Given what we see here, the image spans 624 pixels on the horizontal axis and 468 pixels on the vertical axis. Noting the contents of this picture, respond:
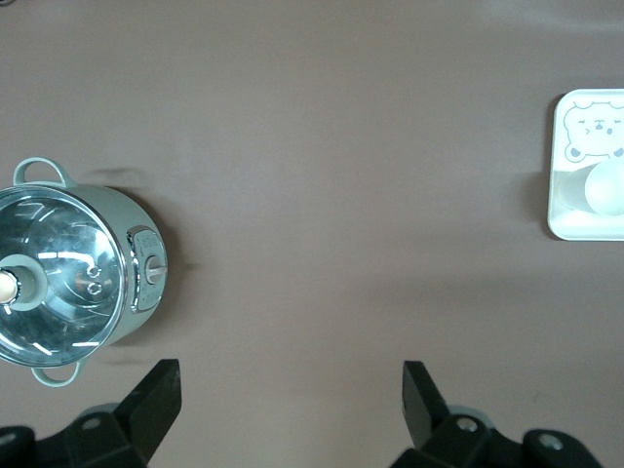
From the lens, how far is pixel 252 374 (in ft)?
2.050

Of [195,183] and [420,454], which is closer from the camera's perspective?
[420,454]

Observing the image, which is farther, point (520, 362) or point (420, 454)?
point (520, 362)

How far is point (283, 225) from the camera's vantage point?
0.599m

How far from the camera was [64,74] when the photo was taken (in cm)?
59.5

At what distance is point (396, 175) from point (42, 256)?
0.539m

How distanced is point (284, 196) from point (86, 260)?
0.309 m

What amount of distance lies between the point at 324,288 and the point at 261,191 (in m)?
0.182

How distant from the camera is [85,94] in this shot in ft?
1.957

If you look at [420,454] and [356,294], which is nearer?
[420,454]

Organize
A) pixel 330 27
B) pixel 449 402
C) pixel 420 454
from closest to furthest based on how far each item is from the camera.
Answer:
pixel 420 454, pixel 330 27, pixel 449 402

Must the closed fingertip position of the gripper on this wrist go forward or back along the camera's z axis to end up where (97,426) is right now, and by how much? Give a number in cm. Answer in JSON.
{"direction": "back", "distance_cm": 6.1}

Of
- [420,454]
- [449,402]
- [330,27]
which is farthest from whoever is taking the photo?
[449,402]

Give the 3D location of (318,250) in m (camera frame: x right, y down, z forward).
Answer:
(0.005, 0.019, 0.599)

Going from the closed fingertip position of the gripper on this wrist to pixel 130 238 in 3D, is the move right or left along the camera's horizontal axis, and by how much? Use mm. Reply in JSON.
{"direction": "left", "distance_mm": 237}

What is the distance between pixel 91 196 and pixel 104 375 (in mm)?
329

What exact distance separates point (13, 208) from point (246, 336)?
0.372 meters

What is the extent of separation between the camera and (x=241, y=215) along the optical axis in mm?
601

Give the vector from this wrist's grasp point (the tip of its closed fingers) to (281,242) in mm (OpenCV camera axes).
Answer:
(-43, -56, 437)

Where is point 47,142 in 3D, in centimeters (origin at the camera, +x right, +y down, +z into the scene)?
(-43.4, -15.5, 60.7)

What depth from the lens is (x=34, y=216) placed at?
525 millimetres

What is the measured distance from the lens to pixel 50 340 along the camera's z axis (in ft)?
1.711

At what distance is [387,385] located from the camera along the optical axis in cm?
61.3

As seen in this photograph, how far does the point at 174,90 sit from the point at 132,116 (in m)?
0.080

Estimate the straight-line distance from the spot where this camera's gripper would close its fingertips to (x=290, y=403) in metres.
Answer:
0.509

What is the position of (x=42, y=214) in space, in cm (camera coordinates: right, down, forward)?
(-38.3, -3.4, 52.6)

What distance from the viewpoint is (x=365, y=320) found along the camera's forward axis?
0.606 meters
